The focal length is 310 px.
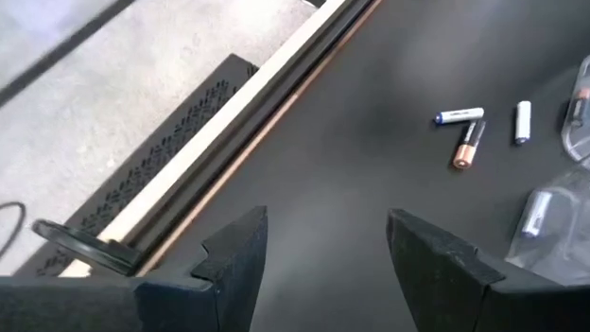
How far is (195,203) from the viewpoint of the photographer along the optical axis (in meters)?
0.249

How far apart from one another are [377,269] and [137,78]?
145.8 cm

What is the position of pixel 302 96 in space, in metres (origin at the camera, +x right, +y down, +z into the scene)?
(0.007, -0.068, 0.298)

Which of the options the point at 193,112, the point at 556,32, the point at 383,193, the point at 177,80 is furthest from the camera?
the point at 177,80

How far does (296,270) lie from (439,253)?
177mm

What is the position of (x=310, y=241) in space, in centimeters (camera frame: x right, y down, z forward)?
(1.3, 6.0, 24.3)

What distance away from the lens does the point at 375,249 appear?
240mm

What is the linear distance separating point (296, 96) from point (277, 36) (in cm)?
131.1

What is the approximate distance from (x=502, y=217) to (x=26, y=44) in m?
1.995

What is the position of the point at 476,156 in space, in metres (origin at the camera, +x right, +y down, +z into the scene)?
(0.165, -0.009, 0.273)

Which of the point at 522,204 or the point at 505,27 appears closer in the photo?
the point at 522,204

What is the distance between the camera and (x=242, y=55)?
56.29 inches

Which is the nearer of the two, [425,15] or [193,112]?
[425,15]

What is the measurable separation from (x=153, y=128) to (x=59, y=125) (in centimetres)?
40.3

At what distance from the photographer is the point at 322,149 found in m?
0.275

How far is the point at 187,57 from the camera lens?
4.695ft

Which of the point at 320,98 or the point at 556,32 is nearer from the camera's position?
the point at 320,98

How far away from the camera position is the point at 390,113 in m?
0.291

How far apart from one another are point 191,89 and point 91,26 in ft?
2.238

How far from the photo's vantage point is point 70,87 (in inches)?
53.75

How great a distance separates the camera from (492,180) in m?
0.264

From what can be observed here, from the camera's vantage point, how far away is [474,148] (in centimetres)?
27.1

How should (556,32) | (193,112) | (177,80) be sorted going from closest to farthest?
(556,32), (193,112), (177,80)
